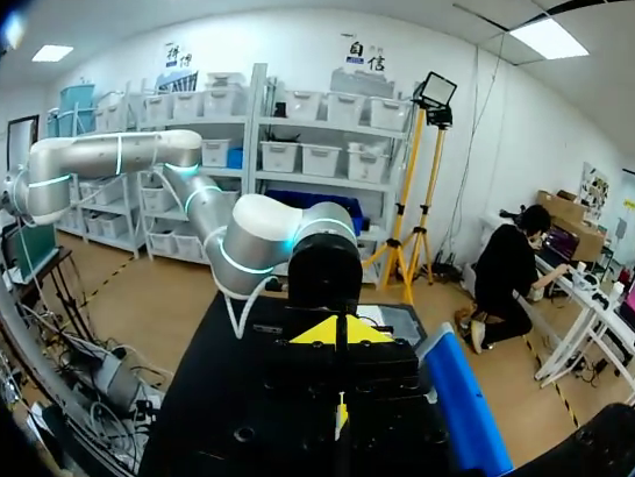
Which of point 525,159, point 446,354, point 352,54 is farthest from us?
point 525,159

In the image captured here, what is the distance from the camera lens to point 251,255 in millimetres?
357

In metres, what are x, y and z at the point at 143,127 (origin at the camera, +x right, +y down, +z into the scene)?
(-1.613, -0.966, 1.643)

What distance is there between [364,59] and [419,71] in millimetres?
541

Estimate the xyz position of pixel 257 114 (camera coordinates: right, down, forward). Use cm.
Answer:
(-45.9, -89.7, 160.4)

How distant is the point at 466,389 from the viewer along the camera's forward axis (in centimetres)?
23.9

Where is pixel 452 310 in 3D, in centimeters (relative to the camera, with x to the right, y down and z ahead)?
(121.1, 66.6, 191.8)

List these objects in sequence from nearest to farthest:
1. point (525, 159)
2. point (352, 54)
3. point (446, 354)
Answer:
point (446, 354), point (352, 54), point (525, 159)

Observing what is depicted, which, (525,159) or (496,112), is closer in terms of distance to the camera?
(496,112)

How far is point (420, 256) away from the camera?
2.481m

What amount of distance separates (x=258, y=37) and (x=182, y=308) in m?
2.509

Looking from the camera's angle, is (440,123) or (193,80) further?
(193,80)

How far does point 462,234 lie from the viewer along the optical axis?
7.992ft

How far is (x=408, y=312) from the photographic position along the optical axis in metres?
0.747

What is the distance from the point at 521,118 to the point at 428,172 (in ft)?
4.840

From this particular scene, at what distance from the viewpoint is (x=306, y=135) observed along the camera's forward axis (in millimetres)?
2029

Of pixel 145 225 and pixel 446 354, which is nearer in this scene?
pixel 446 354

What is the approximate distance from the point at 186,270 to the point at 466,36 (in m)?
3.609

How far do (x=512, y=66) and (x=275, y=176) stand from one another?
9.543 feet

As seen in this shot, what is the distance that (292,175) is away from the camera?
1.799 metres

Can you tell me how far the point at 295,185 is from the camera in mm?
2367

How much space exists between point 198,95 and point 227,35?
0.895 m

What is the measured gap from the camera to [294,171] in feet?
6.087
